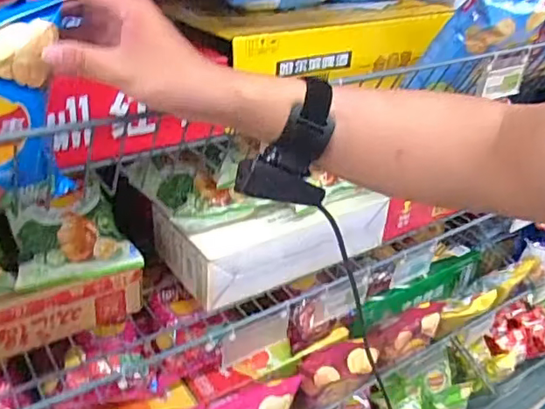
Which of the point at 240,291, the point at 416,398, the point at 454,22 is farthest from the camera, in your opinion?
the point at 416,398

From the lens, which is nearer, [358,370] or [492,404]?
[358,370]

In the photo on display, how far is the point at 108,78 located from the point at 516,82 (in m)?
0.58

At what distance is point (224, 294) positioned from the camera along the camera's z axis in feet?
2.69

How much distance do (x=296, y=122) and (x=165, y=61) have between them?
106mm

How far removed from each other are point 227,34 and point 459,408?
1.08 meters

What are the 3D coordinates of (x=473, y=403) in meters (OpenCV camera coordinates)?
(0.489, 0.482, 1.379)

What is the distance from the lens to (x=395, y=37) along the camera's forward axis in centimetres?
74.2

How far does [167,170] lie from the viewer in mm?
807

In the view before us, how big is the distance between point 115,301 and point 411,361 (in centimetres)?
55.9

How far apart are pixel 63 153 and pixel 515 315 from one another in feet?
4.52

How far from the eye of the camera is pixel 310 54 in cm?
67.4

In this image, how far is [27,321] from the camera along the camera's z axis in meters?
0.71

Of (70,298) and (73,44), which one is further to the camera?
(70,298)

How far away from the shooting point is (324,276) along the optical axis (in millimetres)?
926

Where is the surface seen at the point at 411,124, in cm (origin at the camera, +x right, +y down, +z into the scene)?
(10.7, -6.1, 42.4)

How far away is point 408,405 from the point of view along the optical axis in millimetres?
1329

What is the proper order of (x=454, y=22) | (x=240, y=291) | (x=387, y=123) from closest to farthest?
(x=387, y=123) < (x=454, y=22) < (x=240, y=291)

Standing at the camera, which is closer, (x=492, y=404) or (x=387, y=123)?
(x=387, y=123)

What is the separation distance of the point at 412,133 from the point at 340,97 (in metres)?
0.06

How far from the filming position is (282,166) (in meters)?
0.43

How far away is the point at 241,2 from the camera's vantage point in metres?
0.70

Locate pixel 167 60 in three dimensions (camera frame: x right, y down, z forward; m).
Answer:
(-0.075, -0.103, 0.389)
